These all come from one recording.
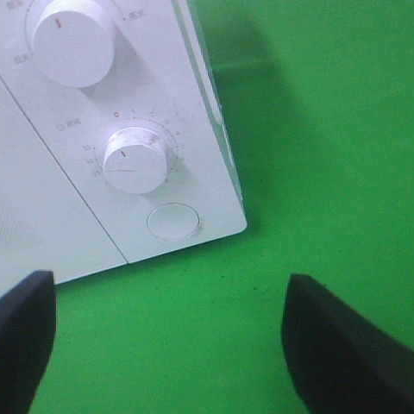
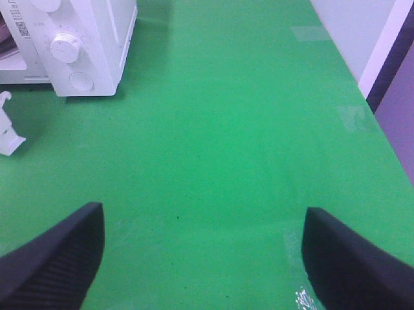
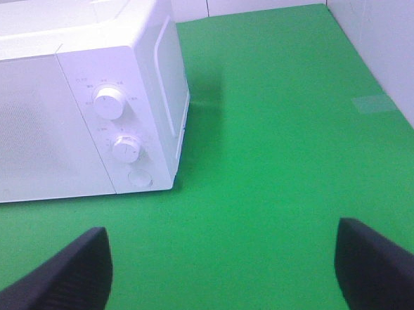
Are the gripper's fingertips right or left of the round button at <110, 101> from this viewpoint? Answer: right
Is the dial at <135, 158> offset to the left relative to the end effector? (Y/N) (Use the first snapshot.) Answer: Y
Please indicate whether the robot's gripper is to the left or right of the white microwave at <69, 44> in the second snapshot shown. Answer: right
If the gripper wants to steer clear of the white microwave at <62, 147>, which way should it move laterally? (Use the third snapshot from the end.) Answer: right
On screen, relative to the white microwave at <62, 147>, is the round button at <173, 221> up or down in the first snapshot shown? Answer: down
